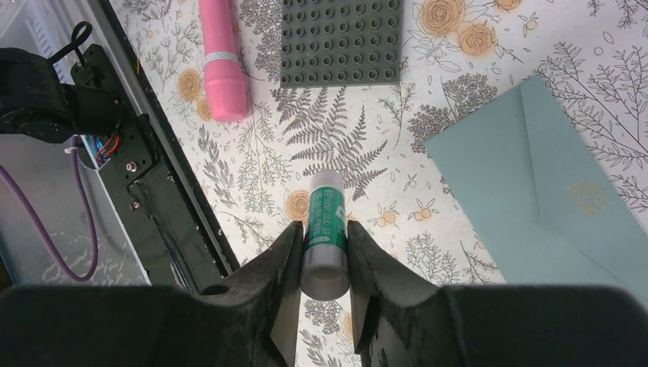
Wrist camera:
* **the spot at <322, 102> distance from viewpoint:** 36 cm
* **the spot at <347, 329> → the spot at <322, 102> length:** 25 cm
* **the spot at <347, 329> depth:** 37 cm
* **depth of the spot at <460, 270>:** 32 cm
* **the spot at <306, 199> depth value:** 37 cm
